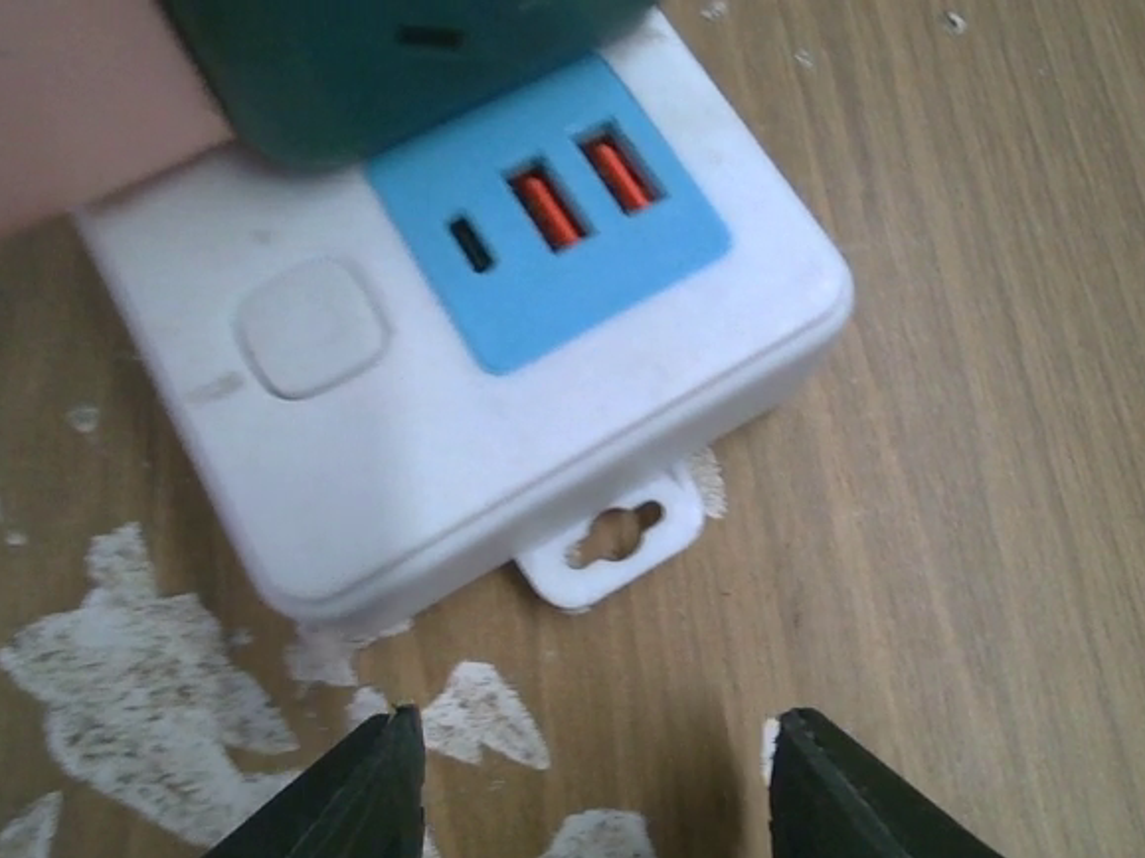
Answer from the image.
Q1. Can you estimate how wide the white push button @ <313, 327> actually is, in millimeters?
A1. 15 millimeters

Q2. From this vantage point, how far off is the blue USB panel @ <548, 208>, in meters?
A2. 0.093 meters

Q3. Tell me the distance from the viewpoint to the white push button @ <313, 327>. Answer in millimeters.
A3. 87 millimeters

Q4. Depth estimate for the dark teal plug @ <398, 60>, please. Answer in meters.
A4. 0.079 meters

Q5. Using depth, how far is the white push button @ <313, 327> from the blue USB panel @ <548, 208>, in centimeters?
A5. 3.1 centimeters

